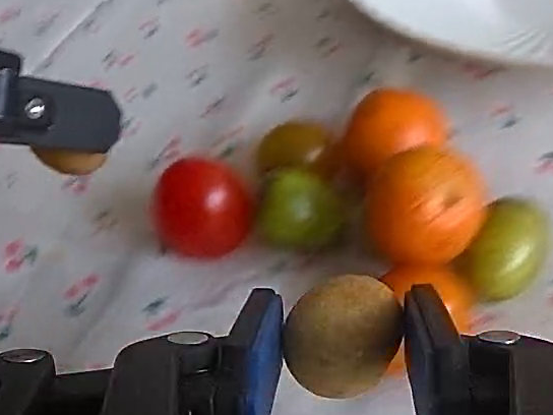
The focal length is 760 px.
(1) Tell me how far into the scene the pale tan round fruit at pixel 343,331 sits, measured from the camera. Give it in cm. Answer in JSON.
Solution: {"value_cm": 12.5}
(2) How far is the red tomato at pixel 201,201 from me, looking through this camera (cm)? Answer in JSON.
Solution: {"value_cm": 26.1}
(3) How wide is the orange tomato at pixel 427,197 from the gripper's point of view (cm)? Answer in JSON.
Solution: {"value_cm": 3.8}
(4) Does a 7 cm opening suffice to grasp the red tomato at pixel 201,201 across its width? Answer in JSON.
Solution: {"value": true}
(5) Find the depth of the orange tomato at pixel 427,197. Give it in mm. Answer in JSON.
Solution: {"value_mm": 225}
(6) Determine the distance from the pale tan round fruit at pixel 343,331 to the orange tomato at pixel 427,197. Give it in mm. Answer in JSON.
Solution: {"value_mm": 104}
